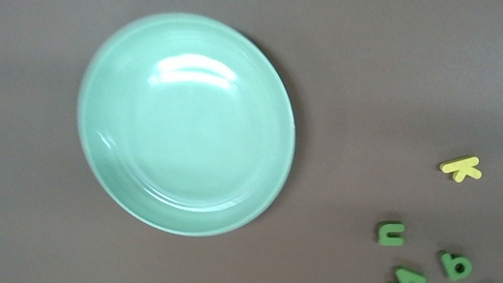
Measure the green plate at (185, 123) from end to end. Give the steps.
True size ≈ 20.1 cm
Endpoints: (186, 14), (186, 235)
Size in pixels = 235 − 14 = 221 px
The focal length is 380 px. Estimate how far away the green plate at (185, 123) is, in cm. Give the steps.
Depth = focal length × true size ÷ size in pixels = 380 × 20.1 ÷ 221 = 34.6 cm
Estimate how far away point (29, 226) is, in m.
0.404
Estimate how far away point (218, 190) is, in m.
0.373
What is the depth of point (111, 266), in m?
0.411
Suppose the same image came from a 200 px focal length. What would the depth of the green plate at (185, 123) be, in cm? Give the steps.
Depth = focal length × true size ÷ size in pixels = 200 × 20.1 ÷ 221 = 18.2 cm
